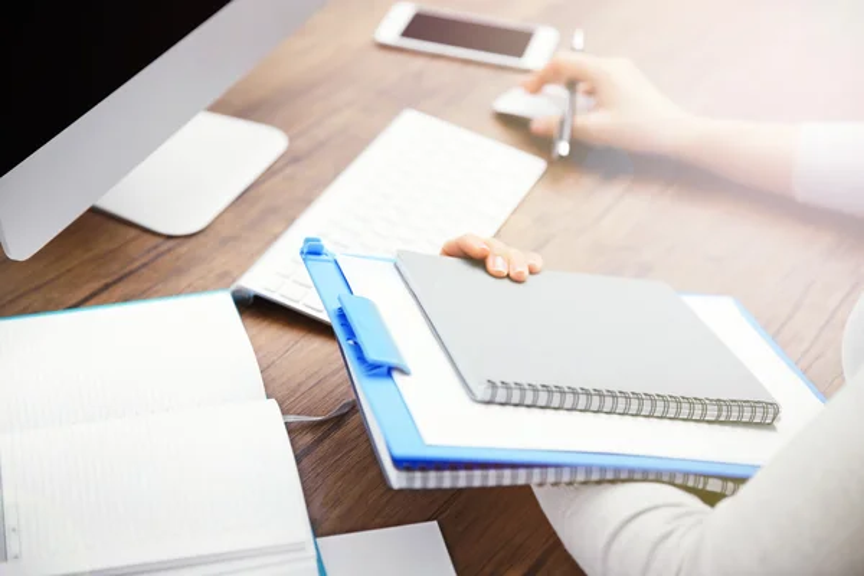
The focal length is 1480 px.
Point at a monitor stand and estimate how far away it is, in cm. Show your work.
Position in the image: (195, 174)
Edge pixels: (117, 216), (277, 128)
Size in pixels = √((277 - 117)² + (216 - 128)²) = 183 px
Physical size ≈ 16.0 cm
Distance from the camera = focal length · physical size / size in pixels = 1480 · 16.0 / 183 = 129.4 cm
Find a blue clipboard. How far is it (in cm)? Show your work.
Position in the image: (401, 424)
Edge pixels: (340, 346), (750, 475)
Size in pixels = √((750 - 340)² + (475 - 346)²) = 430 px
Physical size ≈ 27.8 cm
Distance from the camera = focal length · physical size / size in pixels = 1480 · 27.8 / 430 = 95.7 cm
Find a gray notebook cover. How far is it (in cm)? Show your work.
Position in the image: (572, 333)
Edge pixels: (405, 281), (771, 396)
Size in pixels = √((771 - 405)² + (396 - 281)²) = 384 px
Physical size ≈ 27.0 cm
Distance from the camera = focal length · physical size / size in pixels = 1480 · 27.0 / 384 = 104.1 cm
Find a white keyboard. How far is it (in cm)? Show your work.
Position in the image: (399, 202)
Edge pixels: (235, 285), (520, 150)
Size in pixels = √((520 - 235)² + (285 - 150)²) = 315 px
Physical size ≈ 27.5 cm
Distance from the camera = focal length · physical size / size in pixels = 1480 · 27.5 / 315 = 129.2 cm
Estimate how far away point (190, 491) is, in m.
0.975
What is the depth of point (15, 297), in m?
1.162
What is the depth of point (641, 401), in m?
0.988
